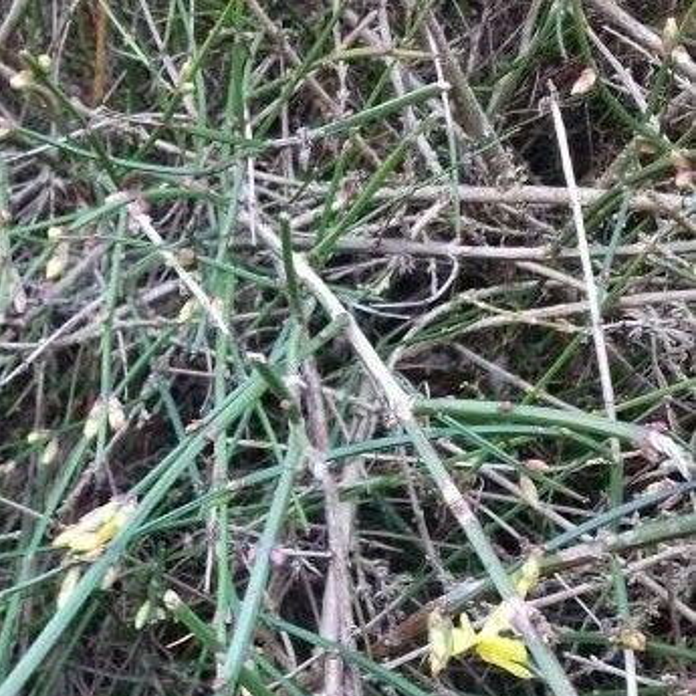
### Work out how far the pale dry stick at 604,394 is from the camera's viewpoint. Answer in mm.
Roughly 535 millimeters from the viewpoint.

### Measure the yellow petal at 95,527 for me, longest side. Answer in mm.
19 millimeters.

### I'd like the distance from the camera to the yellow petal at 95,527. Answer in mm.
Maybe 468 millimeters.

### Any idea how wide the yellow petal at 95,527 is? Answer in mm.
Looks like 8 millimeters.

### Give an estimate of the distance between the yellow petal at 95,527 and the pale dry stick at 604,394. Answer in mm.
Looks like 148 millimeters.

